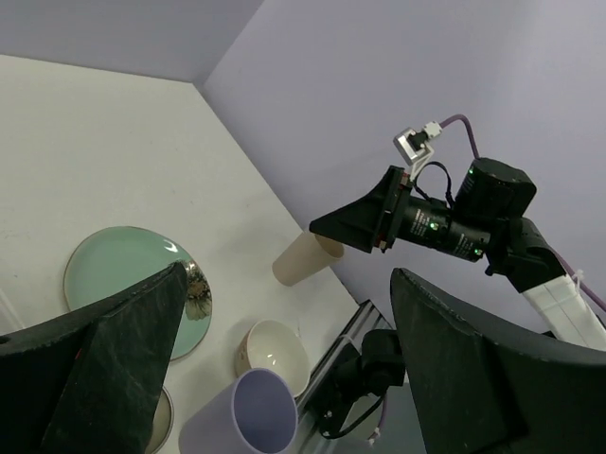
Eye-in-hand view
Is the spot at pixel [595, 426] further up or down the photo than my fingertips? down
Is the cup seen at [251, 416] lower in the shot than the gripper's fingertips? yes
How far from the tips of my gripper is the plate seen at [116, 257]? 16.8 inches
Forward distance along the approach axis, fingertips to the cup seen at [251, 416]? 1.0 inches
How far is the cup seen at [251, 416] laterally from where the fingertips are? 2.1 inches to the left
